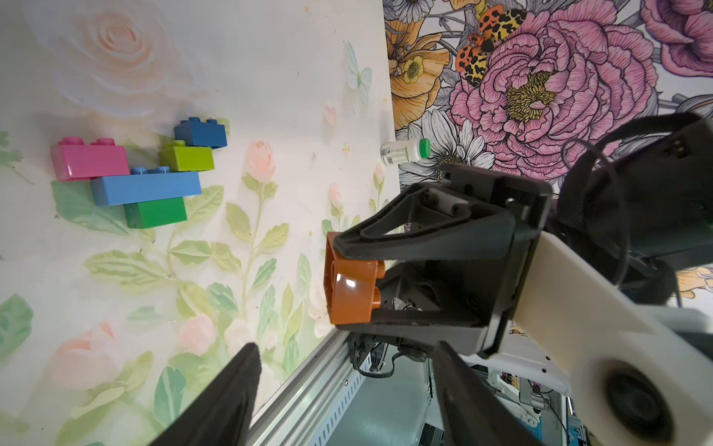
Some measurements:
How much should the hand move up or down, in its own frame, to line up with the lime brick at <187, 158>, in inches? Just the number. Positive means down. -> -1.3
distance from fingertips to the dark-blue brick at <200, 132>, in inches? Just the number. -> 8.7
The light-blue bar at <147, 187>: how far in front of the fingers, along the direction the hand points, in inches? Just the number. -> 4.6
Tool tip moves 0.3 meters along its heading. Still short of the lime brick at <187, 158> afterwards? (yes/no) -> no
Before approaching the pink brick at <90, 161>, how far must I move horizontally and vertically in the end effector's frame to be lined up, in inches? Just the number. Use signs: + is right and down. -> [-6.7, -1.7]
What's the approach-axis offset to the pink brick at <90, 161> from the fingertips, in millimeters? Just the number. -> 100
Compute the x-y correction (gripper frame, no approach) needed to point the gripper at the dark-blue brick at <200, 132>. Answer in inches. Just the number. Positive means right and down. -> [-5.2, -1.9]
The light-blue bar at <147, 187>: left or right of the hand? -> left
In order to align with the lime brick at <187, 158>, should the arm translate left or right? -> left
